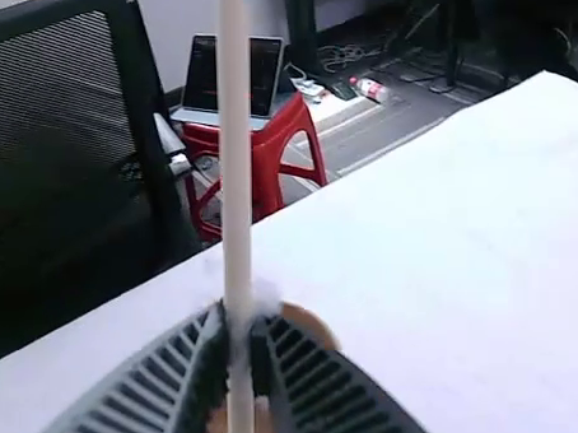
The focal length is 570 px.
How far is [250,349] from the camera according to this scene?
0.13 m

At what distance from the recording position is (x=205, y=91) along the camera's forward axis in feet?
4.46

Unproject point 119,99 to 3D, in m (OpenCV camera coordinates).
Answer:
(-0.215, -0.147, 0.716)

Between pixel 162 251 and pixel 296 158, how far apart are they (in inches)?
35.28

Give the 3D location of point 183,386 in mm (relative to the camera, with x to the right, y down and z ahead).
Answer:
(-18, 30, 100)

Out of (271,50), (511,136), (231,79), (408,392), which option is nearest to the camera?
(231,79)

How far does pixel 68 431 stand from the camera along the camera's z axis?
89 mm

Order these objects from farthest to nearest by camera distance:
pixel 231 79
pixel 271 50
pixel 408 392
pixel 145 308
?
pixel 271 50, pixel 145 308, pixel 408 392, pixel 231 79

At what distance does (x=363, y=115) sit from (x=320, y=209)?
5.060 feet

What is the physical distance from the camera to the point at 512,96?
2.278 ft

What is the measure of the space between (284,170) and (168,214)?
793 millimetres

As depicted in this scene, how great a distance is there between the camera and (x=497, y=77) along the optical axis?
6.951 ft

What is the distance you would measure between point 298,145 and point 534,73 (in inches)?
29.51

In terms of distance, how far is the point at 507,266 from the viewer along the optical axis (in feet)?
1.62

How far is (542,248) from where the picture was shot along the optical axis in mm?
504

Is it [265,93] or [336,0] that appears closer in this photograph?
[265,93]

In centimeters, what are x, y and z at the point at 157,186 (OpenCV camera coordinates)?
(-19.3, -4.4, 83.2)

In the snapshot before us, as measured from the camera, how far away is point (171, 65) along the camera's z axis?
211.2 centimetres

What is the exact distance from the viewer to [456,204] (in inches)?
22.14

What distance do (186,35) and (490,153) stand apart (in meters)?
1.70

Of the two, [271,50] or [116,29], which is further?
[271,50]

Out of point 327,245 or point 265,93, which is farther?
point 265,93

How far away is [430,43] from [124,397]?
7.972ft
